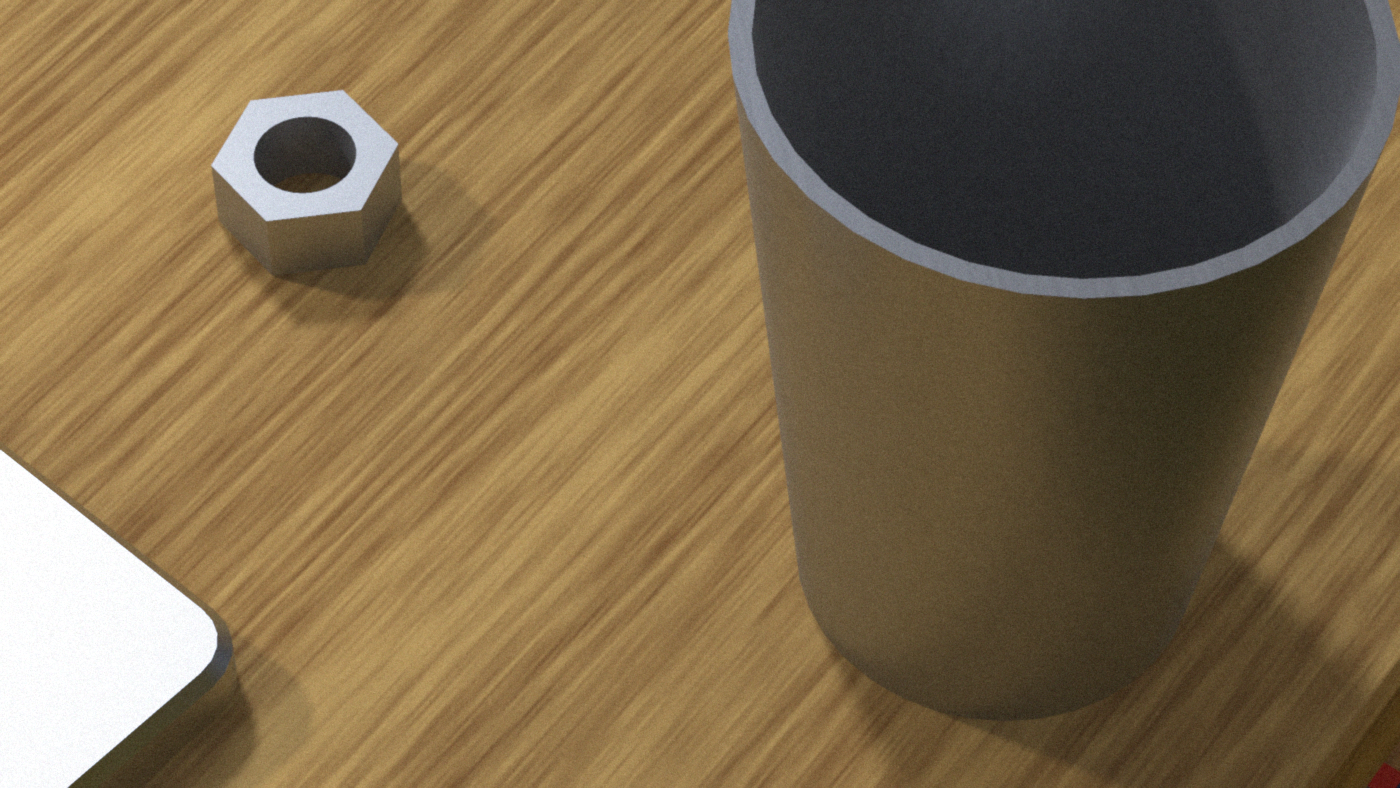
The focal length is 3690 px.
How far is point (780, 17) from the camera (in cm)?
48.4
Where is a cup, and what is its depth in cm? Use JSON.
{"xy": [1014, 405], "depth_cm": 46.2}
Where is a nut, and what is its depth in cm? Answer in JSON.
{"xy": [298, 149], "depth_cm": 59.4}
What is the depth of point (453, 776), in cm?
52.9
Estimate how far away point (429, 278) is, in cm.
58.6
